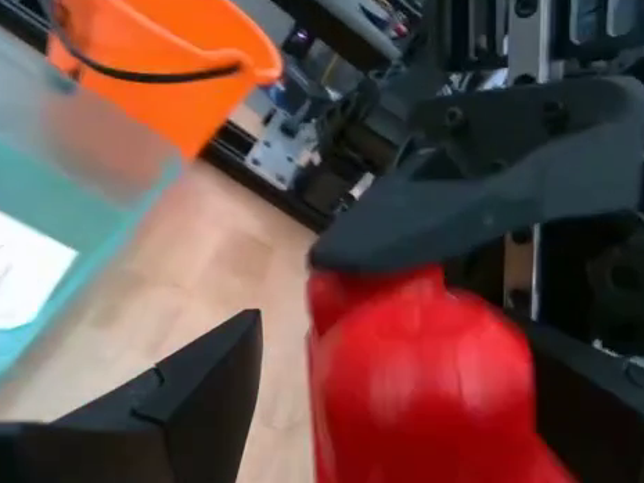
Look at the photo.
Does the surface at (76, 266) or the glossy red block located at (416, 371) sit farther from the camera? surface at (76, 266)
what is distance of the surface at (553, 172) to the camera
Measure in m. 0.093
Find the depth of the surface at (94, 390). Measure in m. 0.232
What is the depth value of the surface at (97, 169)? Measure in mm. 319
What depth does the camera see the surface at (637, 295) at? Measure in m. 0.116
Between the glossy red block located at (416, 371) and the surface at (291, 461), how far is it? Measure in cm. 23.4
